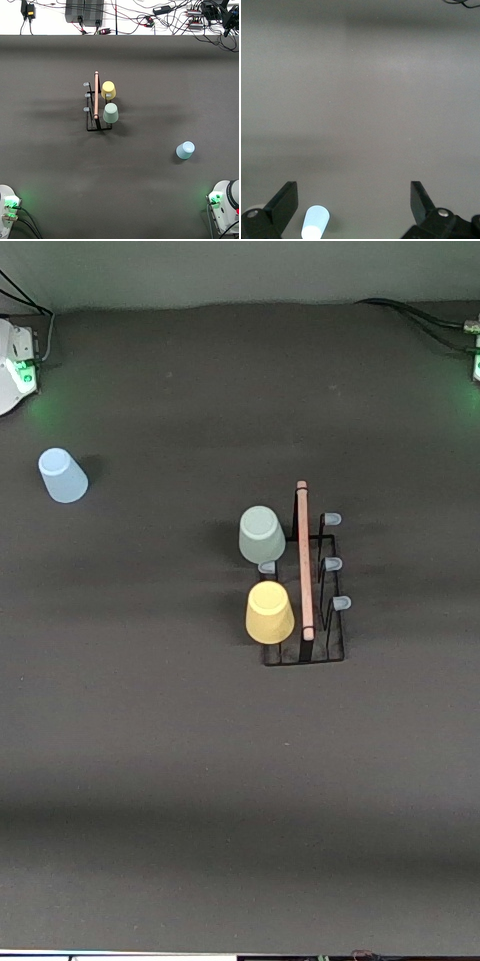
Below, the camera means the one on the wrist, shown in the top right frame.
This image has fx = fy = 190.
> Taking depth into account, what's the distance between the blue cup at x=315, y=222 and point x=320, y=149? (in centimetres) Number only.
20.9
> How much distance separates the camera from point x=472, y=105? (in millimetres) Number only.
560
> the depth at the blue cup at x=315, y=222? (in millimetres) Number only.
551
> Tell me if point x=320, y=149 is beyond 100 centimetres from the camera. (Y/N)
N.
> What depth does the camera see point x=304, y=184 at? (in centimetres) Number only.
60.1
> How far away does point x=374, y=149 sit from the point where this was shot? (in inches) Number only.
22.9
